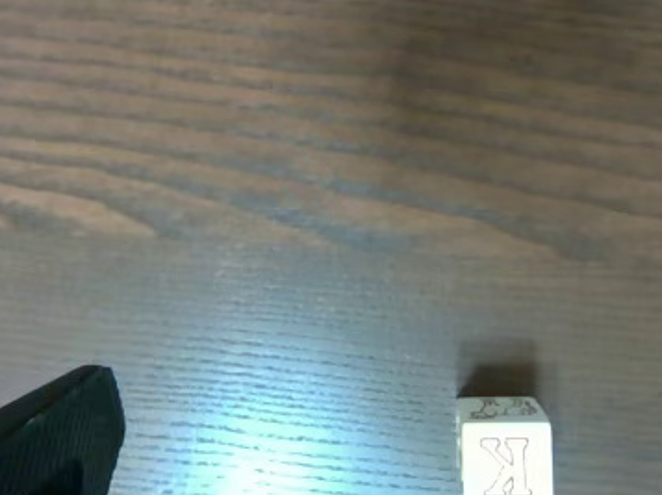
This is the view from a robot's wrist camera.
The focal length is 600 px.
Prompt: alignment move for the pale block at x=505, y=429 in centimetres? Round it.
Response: Move 4 centimetres right and 9 centimetres down.

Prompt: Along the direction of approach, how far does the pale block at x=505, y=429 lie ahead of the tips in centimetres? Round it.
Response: Around 8 centimetres to go.

